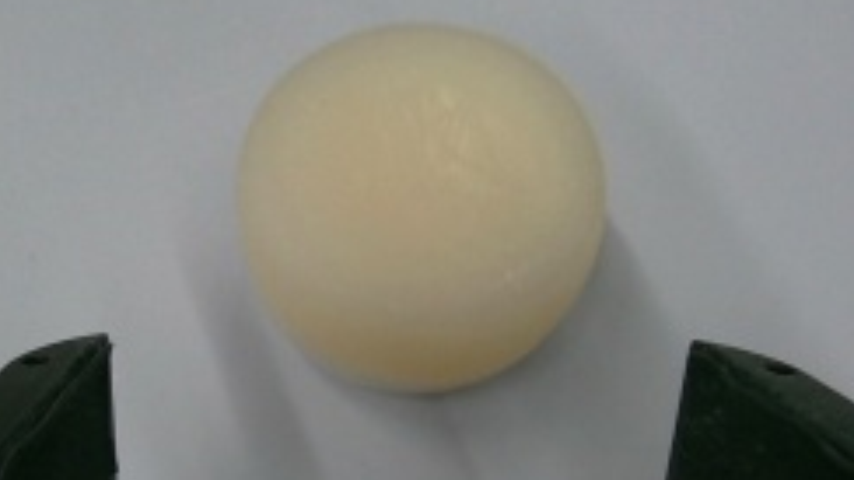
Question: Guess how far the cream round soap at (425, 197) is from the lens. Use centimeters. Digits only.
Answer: 12.5

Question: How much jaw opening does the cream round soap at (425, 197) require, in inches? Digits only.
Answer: 2.4

